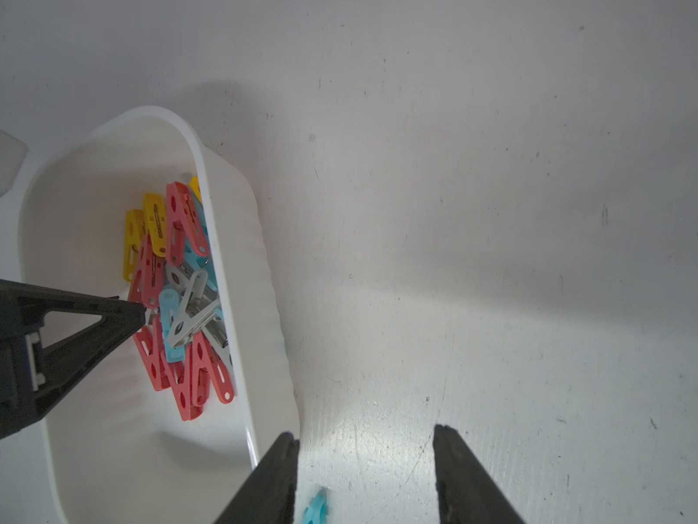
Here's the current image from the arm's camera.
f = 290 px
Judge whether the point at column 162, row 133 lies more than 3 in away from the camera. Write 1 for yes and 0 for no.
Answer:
1
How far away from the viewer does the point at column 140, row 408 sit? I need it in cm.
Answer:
22.0 cm
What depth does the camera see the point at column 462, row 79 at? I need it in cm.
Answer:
18.2 cm
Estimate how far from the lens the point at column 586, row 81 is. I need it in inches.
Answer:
6.6 in
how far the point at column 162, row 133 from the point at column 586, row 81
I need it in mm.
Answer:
245 mm
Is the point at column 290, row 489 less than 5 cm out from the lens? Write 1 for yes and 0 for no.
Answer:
0
